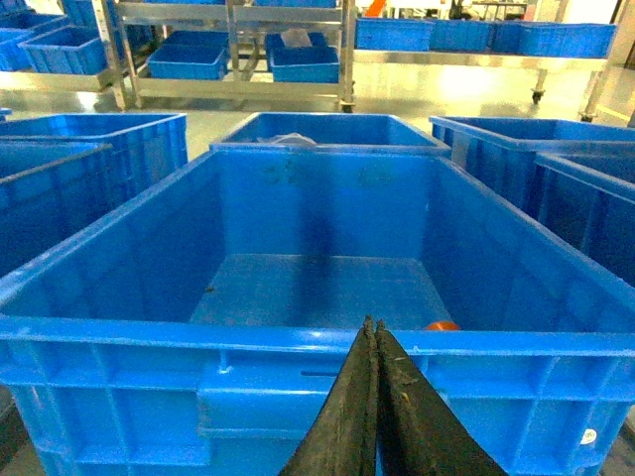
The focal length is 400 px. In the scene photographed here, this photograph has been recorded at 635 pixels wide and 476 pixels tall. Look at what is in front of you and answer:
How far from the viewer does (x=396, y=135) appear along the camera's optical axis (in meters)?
0.89

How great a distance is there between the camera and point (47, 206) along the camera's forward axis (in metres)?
0.44

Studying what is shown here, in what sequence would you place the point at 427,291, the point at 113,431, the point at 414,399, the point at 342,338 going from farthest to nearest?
the point at 427,291 → the point at 113,431 → the point at 342,338 → the point at 414,399

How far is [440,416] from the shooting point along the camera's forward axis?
0.229 ft

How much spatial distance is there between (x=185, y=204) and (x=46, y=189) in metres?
0.17

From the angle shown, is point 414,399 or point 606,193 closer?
point 414,399

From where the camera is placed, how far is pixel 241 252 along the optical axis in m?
0.59

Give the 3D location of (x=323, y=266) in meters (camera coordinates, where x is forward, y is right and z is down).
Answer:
(0.566, -0.001, 0.027)

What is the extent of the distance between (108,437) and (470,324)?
31.5 cm

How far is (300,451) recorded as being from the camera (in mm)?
64

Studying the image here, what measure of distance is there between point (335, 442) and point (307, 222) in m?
0.52

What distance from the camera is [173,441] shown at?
190 millimetres

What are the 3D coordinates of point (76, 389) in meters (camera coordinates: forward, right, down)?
(0.177, -0.111, 0.064)

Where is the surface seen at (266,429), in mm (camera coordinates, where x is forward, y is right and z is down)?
(168, -25, 77)

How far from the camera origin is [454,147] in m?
0.86

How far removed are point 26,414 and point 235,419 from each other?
0.11 metres

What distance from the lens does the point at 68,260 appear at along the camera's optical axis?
0.752 feet

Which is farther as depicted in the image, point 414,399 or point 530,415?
point 530,415

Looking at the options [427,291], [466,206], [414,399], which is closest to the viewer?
[414,399]

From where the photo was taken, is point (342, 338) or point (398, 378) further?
point (342, 338)

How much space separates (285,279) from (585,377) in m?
0.40

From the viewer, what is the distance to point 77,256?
23.7 centimetres
